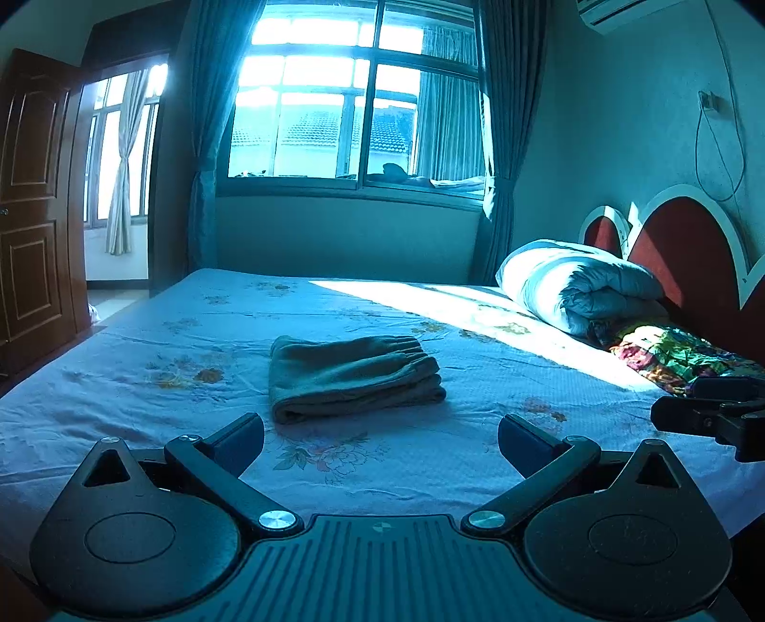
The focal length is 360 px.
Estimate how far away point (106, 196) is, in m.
2.83
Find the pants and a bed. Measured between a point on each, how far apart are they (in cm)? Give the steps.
Pants: at (352, 378), depth ≈ 60.3 cm
Bed: at (144, 383), depth ≈ 55.6 cm
Offset in the image plane ≈ 39.3 cm
Depth offset = 60.3 - 55.6 = 4.7 cm
Straight-line distance = √(offset in the image plane² + depth offset²) = √(39.3² + 4.7²) = 39.6 cm
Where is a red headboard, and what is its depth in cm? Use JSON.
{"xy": [684, 249], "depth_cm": 99.0}
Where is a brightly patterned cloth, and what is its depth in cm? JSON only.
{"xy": [670, 352], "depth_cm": 77.1}
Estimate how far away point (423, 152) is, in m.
2.37
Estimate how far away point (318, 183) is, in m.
1.89
